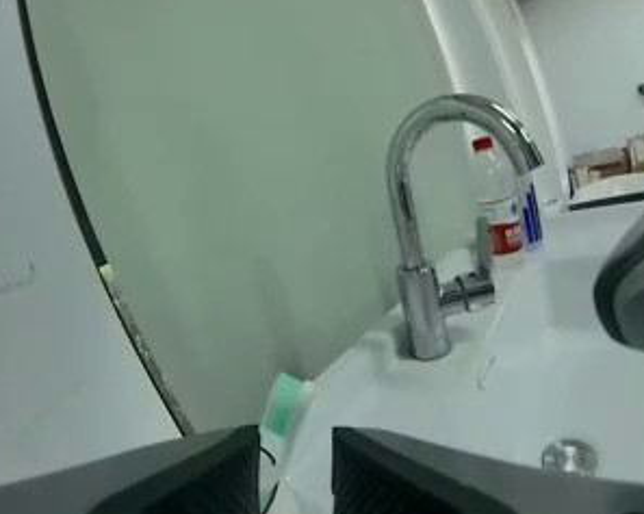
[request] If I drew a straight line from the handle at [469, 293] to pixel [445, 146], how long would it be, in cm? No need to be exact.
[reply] 95 cm
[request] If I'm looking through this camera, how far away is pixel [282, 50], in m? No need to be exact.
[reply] 0.58 m
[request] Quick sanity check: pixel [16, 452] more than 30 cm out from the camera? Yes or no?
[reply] no
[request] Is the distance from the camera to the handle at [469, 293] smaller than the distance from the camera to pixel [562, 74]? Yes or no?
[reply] yes
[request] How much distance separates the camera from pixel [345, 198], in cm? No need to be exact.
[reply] 66 cm
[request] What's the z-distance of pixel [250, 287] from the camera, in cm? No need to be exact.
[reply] 47 cm
